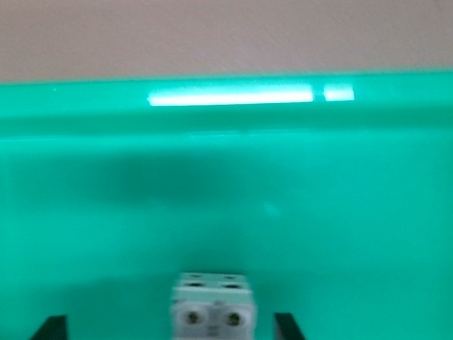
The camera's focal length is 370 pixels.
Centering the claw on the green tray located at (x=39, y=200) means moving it 7.3cm left and 4.8cm up.
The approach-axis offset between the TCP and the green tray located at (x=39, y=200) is 4.6cm.
